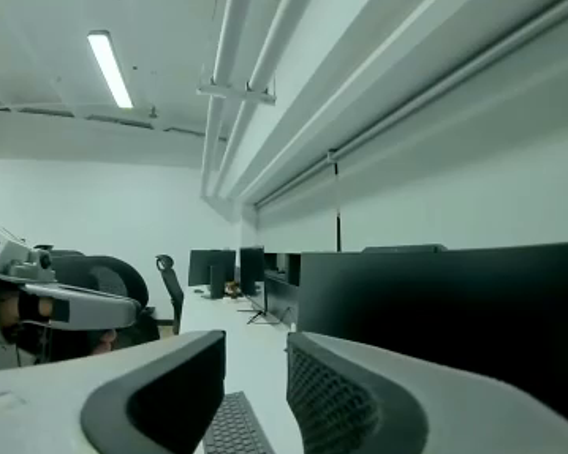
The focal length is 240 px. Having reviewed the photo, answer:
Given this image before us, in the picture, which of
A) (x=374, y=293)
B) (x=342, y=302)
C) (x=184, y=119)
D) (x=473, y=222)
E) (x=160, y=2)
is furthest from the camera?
(x=184, y=119)

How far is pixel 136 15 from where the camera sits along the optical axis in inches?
56.05

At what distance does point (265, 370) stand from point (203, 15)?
8.481 feet

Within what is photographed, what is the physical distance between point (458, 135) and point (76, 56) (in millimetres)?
3472

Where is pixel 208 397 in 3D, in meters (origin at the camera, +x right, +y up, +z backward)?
(-0.030, -0.073, -0.086)

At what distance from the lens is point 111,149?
301.5 cm

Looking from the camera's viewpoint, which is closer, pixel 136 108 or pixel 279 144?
pixel 279 144

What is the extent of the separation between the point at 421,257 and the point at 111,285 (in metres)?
0.581

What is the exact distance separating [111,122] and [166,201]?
5.453ft

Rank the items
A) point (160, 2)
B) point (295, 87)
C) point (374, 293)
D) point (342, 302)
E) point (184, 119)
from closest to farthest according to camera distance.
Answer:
point (374, 293) < point (342, 302) < point (295, 87) < point (160, 2) < point (184, 119)

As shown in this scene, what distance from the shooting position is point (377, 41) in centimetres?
74.5

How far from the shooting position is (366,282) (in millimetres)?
337

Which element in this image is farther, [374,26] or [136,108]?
[136,108]

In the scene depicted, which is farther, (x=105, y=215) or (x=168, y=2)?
(x=105, y=215)

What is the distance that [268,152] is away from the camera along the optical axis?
1847 mm

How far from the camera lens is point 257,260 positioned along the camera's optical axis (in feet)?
4.649

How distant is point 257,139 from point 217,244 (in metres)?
2.120

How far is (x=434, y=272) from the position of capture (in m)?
0.238

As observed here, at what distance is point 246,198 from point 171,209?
1.343 metres

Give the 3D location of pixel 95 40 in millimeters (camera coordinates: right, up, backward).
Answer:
(-1399, 1424, -1155)

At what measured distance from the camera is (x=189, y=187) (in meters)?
3.483

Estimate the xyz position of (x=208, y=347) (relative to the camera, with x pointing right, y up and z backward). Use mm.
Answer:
(-30, -49, -88)

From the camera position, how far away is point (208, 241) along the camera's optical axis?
11.479 feet
